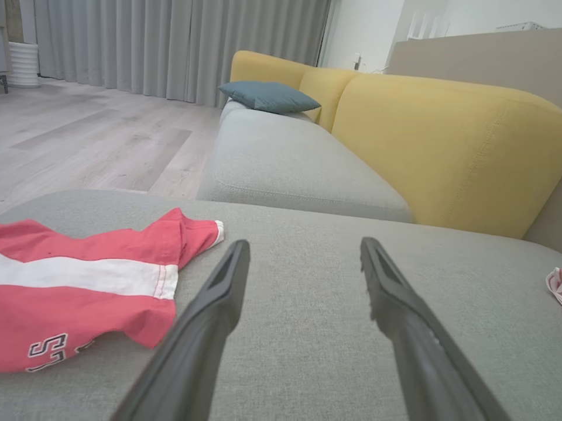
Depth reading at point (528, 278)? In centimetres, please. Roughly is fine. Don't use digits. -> Forty-one centimetres.
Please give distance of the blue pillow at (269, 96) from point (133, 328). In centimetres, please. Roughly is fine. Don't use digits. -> One hundred sixty-five centimetres.
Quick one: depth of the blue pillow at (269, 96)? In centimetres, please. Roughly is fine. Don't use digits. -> One hundred sixty-nine centimetres.
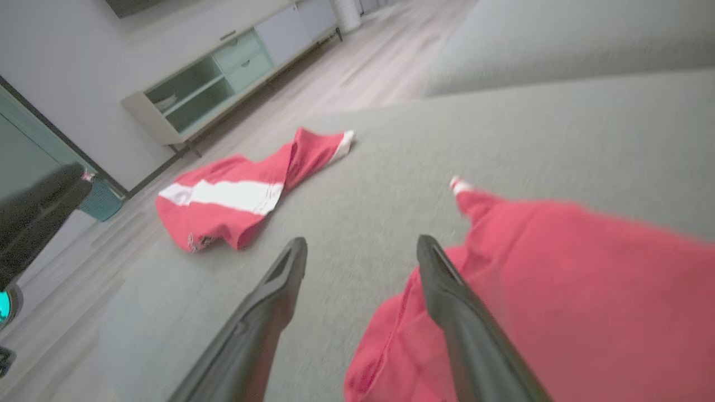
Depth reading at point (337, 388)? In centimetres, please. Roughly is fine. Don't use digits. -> Sixteen centimetres.
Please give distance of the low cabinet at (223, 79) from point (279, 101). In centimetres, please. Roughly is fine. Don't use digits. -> Forty-two centimetres.
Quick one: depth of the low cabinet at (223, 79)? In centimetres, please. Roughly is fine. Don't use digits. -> One hundred ninety-eight centimetres.
